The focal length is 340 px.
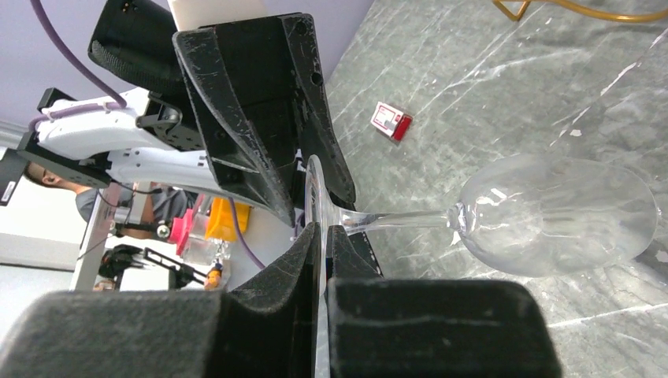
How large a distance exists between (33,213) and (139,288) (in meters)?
0.990

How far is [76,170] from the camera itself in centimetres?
43.5

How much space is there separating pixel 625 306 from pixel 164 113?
1.307 ft

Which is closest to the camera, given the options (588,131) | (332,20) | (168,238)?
(588,131)

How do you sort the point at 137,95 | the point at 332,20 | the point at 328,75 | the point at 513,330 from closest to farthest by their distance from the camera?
the point at 513,330 < the point at 137,95 < the point at 332,20 < the point at 328,75

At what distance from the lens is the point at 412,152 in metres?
0.448

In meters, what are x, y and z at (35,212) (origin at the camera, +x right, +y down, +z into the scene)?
(-2.359, 0.192, 2.619)

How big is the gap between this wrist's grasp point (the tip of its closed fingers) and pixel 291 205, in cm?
3.9

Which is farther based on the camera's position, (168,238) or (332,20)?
(168,238)

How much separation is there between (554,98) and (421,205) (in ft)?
0.568

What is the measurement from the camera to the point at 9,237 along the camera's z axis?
2572 millimetres

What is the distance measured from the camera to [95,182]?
0.467 metres

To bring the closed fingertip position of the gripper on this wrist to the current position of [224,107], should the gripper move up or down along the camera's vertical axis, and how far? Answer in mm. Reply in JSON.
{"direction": "up", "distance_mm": 63}

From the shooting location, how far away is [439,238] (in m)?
0.371

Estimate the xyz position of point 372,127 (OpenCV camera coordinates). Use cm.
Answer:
(5.2, -9.4, 54.2)

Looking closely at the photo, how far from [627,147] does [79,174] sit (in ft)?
1.925

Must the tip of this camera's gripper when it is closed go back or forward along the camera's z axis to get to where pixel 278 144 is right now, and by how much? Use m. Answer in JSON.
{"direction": "forward", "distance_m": 0.079}

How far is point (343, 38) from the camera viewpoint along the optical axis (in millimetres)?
707

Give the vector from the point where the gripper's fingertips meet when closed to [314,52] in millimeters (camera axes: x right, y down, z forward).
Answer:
(-10, -104, 67)

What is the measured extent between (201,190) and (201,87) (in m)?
0.381

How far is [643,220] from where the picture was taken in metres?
0.222

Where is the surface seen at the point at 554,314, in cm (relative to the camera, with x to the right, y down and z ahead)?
(16.5, 9.7, 25.9)

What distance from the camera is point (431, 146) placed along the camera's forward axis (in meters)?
0.421

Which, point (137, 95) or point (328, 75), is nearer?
point (137, 95)

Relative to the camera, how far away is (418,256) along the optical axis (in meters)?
0.389

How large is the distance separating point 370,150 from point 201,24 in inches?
14.02

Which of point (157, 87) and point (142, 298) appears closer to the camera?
point (142, 298)
